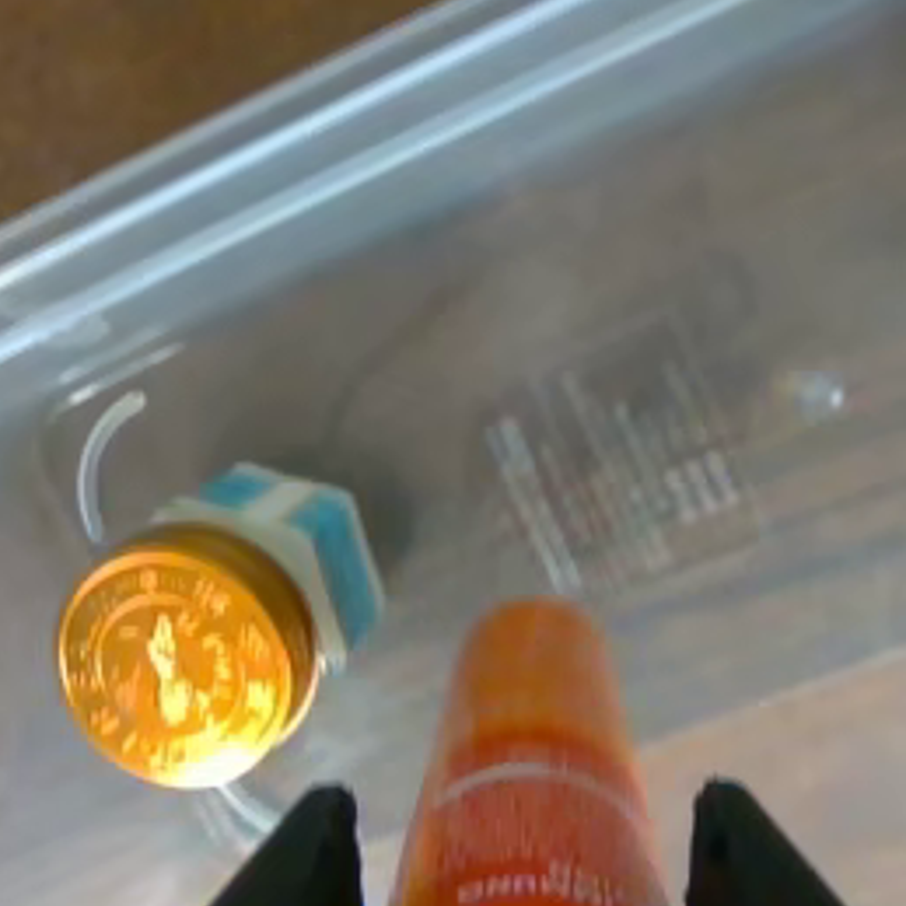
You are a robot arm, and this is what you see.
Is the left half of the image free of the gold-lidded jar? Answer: no
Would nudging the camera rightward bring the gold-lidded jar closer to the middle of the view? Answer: no
